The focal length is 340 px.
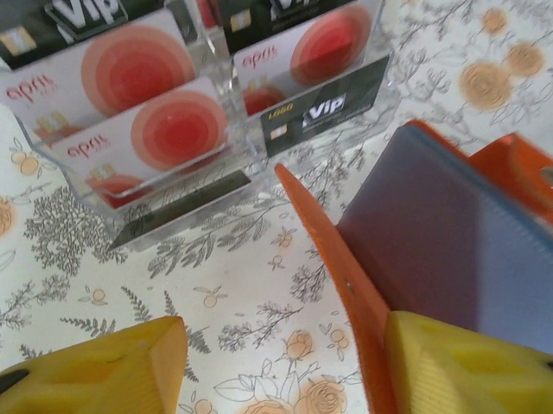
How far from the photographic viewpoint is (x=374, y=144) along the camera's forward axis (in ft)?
0.802

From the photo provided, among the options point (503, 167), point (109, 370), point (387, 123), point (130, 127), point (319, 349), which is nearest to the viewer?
point (109, 370)

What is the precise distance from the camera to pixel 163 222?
0.215m

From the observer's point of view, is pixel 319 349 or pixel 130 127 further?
pixel 319 349

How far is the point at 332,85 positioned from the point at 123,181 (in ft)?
0.438

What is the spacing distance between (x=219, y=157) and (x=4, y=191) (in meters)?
0.153

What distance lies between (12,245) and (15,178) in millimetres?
46

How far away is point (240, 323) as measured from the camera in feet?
0.731

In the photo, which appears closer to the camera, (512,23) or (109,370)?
(109,370)

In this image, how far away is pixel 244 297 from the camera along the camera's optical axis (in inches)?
8.86

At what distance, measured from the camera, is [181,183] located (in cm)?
23.4

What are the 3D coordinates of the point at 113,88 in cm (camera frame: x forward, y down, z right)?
(16.5, -5.9, -8.2)

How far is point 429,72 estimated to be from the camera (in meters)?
0.254

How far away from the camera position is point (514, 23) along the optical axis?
263mm

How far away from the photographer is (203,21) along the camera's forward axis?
167 millimetres

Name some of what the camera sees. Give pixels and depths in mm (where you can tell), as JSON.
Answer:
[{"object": "credit cards", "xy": [164, 129], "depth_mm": 181}, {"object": "clear tray", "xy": [246, 168]}]

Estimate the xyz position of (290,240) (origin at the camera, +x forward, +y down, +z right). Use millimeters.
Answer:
(232, 22, 8)

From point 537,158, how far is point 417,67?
17.8 cm
